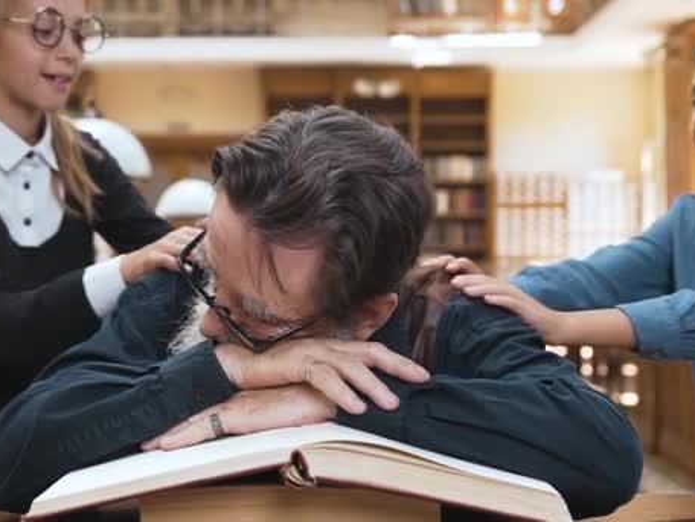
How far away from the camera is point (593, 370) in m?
7.51

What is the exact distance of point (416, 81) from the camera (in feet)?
42.9

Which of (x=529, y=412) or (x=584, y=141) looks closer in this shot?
(x=529, y=412)

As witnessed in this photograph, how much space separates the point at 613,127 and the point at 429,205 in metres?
13.1

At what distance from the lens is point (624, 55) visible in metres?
12.7

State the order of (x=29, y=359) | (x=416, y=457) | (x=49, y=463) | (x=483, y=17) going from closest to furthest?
(x=416, y=457)
(x=49, y=463)
(x=29, y=359)
(x=483, y=17)

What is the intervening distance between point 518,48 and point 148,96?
4.42 meters

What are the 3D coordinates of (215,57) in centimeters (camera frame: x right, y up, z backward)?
(-143, 221, -1208)

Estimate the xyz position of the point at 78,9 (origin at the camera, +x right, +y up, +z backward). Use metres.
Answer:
(-0.42, 0.39, -1.72)

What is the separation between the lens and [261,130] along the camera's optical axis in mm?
1160

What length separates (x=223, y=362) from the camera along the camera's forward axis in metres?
1.14

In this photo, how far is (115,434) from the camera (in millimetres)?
1102

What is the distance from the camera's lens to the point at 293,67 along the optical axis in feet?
42.5

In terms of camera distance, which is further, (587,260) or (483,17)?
(483,17)

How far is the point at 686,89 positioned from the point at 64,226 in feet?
28.4

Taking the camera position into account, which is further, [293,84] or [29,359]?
[293,84]

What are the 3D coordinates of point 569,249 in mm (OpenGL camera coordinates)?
(2659, 137, -13503)

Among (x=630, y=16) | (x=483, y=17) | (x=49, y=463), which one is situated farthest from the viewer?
(x=483, y=17)

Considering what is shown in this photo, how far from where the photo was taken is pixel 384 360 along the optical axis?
1112mm

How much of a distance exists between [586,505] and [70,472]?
0.51 meters

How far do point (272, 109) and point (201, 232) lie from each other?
470 inches

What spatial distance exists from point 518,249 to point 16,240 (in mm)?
12009

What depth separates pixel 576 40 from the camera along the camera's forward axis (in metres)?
11.9
